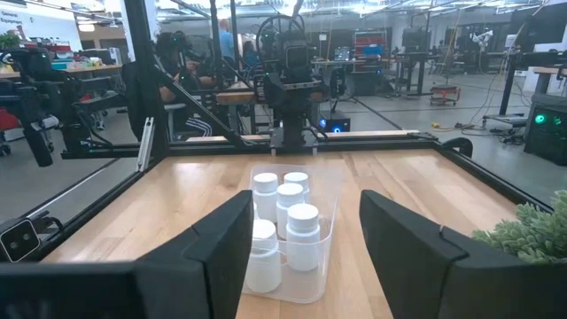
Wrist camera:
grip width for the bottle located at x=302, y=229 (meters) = 0.04
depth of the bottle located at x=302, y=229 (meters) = 0.32
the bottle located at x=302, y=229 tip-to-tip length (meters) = 0.07
